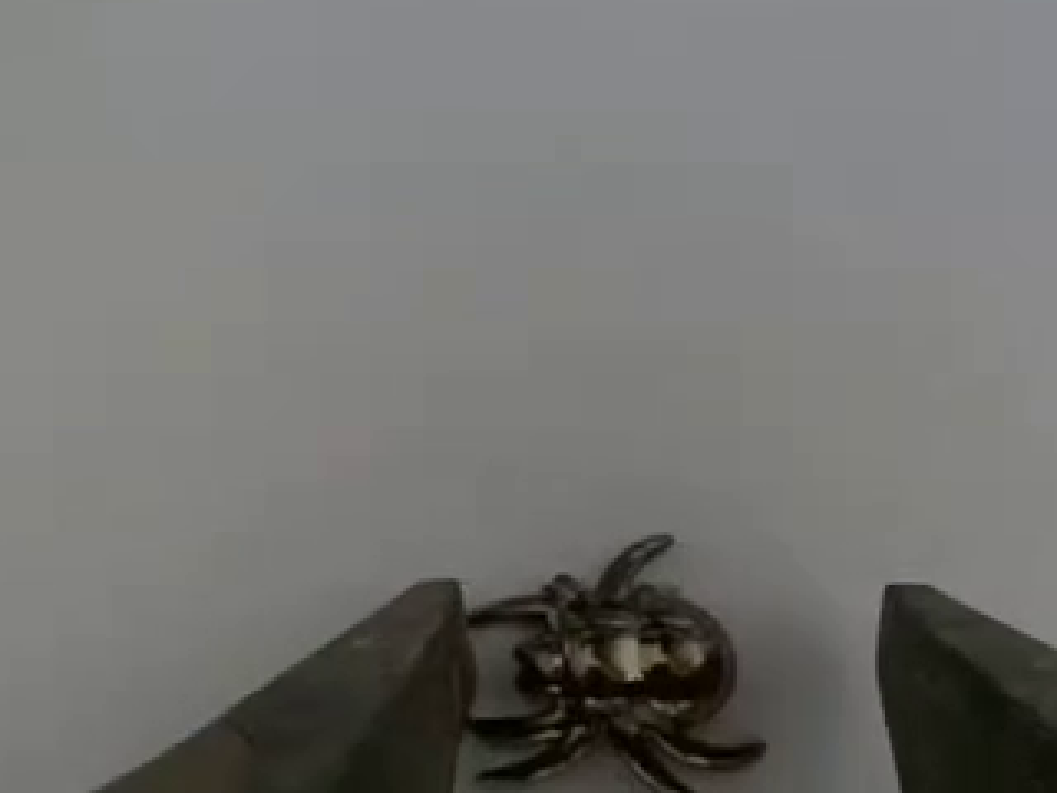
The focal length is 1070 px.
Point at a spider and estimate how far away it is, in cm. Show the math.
Pixel: (629, 652)
Edge pixels: (501, 742), (732, 645)
Span in the image = sqrt((732 - 501)^2 + (742 - 645)^2) = 251 px
Real span ≈ 2.4 cm
Distance from the camera = focal length * real span / span in the image = 1070 * 2.4 / 251 = 10.2 cm
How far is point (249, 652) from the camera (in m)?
0.098
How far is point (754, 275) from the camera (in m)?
0.115
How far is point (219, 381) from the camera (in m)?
0.105
